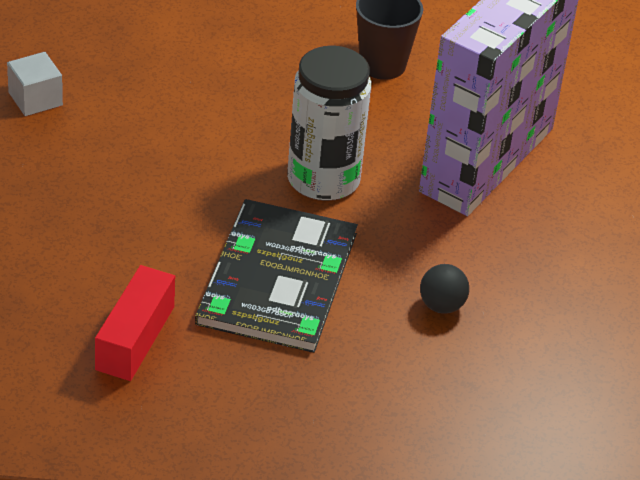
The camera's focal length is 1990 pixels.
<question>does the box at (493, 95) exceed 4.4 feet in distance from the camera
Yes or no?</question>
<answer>Yes</answer>
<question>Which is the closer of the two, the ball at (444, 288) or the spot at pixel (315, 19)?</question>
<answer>The ball at (444, 288)</answer>
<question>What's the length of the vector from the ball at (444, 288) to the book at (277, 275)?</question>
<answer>0.5 feet</answer>
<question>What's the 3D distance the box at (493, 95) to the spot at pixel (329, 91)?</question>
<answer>0.5 feet</answer>
